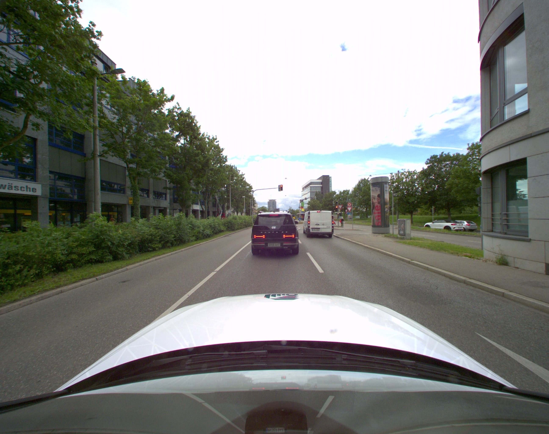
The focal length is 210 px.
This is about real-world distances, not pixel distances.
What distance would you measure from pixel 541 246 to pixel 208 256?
9677mm

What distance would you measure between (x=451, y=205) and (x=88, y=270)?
158 feet

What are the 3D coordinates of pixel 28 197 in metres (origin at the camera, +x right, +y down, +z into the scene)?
(-16.03, -1.15, 13.18)

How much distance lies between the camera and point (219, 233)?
62.5 feet

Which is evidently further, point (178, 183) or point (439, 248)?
point (178, 183)

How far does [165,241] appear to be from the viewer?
998 centimetres

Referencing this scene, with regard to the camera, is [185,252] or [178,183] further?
[178,183]

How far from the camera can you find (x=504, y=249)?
5.65 meters

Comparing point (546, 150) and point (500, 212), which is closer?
point (546, 150)

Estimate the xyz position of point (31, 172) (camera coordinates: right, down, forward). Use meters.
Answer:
(-15.41, -2.67, 12.84)

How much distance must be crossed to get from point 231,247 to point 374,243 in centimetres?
732

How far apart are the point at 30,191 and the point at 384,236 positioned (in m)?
22.5

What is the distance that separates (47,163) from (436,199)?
51.1 metres

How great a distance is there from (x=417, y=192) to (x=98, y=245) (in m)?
43.9

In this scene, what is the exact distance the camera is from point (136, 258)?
7757 millimetres

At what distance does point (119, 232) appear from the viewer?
7.47 meters

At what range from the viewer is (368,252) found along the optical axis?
869cm

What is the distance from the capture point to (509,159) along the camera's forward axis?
17.9ft

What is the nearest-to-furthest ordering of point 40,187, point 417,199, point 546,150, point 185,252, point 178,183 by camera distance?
point 546,150 → point 185,252 → point 40,187 → point 178,183 → point 417,199

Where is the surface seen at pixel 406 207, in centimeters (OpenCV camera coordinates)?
(2396, -157, 3829)

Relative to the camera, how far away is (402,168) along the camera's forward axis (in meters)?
38.1

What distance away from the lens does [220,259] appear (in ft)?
24.7

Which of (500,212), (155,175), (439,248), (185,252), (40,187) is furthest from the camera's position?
(155,175)
